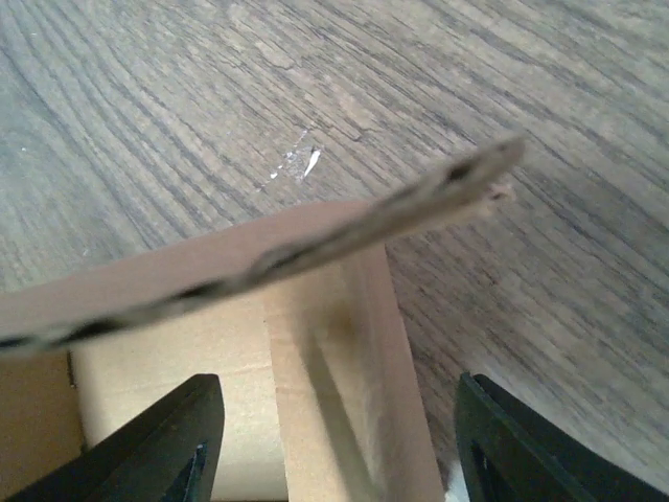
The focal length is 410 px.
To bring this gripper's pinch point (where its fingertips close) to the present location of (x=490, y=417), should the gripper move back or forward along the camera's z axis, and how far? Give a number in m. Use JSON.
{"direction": "back", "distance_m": 0.019}

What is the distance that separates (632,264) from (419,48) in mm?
99

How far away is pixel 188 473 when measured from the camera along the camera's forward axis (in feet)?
0.266

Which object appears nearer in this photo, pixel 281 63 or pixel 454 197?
pixel 454 197

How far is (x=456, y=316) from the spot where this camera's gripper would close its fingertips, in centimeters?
5.9

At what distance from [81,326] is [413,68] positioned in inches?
7.76

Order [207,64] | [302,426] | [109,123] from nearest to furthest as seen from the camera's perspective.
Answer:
[302,426], [207,64], [109,123]

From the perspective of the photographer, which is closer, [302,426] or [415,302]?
[302,426]

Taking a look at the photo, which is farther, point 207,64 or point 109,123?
point 109,123

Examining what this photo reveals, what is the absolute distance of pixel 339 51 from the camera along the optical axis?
0.159m

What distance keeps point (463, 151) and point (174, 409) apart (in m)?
0.116

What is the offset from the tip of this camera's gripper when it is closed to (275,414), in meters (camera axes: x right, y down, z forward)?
(-0.024, 0.030, 0.066)

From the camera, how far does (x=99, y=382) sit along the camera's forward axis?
0.664ft

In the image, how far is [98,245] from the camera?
0.685ft

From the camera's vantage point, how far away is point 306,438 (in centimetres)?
11.8

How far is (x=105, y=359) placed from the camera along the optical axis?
0.201 metres

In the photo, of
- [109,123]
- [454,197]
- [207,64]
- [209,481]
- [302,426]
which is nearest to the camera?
[209,481]

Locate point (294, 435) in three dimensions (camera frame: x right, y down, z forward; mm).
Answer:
(-11, 55, 120)

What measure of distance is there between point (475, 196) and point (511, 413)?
0.267ft

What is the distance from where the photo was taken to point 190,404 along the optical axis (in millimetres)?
79

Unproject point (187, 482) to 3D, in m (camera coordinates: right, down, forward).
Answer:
(-0.029, 0.046, 0.081)

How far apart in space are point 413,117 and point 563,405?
106 millimetres

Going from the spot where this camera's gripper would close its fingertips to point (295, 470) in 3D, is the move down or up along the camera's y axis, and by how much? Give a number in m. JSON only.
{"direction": "down", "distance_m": 0.030}

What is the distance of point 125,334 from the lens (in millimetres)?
195

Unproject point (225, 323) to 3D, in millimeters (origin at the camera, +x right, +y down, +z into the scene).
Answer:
(-45, 31, 172)

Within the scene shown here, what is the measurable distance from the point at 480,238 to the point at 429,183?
2.6cm

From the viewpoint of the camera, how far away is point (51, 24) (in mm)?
232
